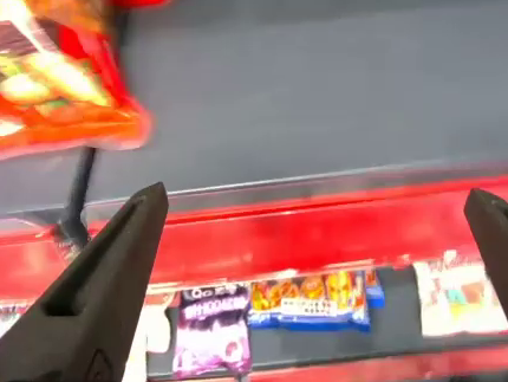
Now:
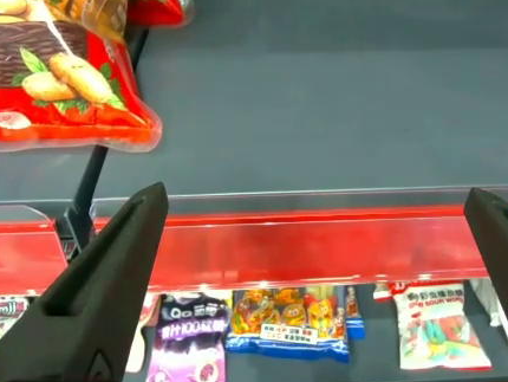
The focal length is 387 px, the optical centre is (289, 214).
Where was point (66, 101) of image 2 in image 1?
[47, 102]
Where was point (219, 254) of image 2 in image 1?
[225, 248]
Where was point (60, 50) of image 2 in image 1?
[32, 50]
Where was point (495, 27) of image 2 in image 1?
out of view
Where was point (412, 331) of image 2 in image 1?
[433, 296]
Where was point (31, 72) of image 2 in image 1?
[6, 76]
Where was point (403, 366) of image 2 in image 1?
[425, 330]
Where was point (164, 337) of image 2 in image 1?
[188, 317]
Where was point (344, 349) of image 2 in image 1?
[364, 319]
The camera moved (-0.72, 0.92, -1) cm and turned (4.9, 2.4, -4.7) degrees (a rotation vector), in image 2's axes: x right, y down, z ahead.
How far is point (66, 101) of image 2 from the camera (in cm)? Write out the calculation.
In image 1: (47, 102)
Lens distortion: small
With the camera's turn undone = (47, 102) rotated by (-4.9, -2.4, 4.7) degrees = (39, 115)
Shift in x = 39 - 66 = -27 px
Pixels from centre = 39 - 289 = -250 px
Depth = (focal length * move right - pixels from centre * move ahead) / shift = (387 * (-0.72) - (-250) * (-1)) / (-27) = (-278.64 - 250) / (-27) = -528.64 / (-27) = 19.6 cm
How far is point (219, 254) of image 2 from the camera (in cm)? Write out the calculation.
In image 1: (225, 248)
Lens distortion: small
With the camera's turn undone = (225, 248) rotated by (-4.9, -2.4, 4.7) degrees = (203, 276)
Shift in y = 276 - 254 = 22 px
Pixels from centre = 276 - 214 = 62 px
Depth = (focal length * move down - pixels from centre * move ahead) / shift = (387 * 0.92 - 62 * (-1)) / 22 = (356.04 - (-62)) / 22 = 418.04 / 22 = 19.0 cm
